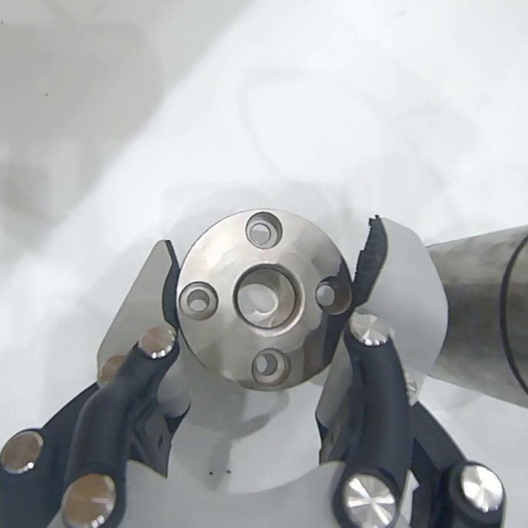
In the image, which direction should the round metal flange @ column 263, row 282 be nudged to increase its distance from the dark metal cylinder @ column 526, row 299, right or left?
Left
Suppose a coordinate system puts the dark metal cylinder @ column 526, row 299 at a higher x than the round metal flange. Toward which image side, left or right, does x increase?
Right
